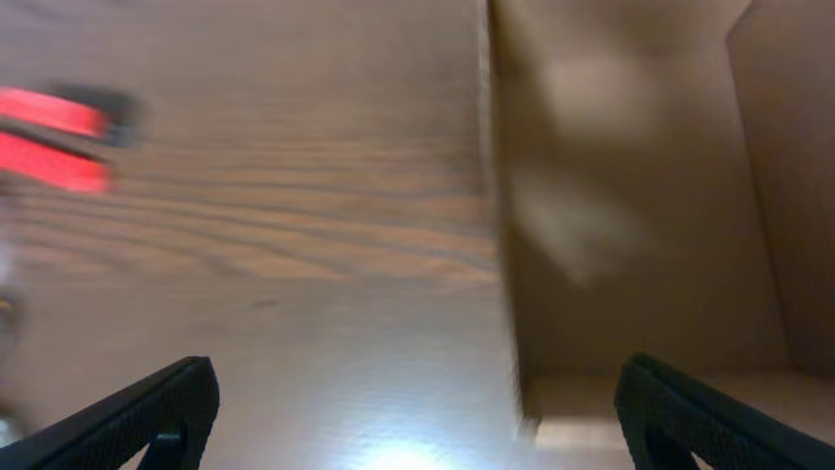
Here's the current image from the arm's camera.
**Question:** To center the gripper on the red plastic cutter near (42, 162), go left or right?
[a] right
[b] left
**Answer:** [b] left

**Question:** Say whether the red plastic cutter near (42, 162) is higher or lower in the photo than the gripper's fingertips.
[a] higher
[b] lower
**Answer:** [a] higher

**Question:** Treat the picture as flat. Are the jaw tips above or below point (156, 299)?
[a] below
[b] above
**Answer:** [a] below

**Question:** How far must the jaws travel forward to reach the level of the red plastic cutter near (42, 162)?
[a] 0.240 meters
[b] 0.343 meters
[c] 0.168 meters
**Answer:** [a] 0.240 meters

